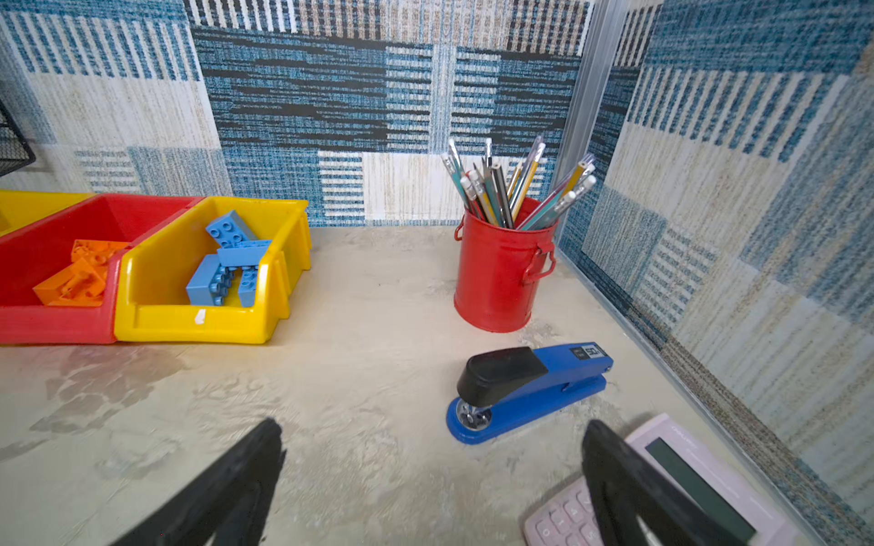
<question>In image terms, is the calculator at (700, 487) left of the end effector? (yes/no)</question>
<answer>No</answer>
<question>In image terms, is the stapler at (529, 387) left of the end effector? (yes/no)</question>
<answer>No</answer>
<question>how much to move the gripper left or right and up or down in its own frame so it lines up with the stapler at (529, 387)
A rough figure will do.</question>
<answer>It's 8 cm to the right and 9 cm down in the gripper's frame.</answer>
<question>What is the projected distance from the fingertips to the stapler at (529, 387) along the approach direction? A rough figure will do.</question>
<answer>Still 11 cm.</answer>
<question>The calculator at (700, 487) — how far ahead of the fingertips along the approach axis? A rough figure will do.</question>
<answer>6 cm more.</answer>
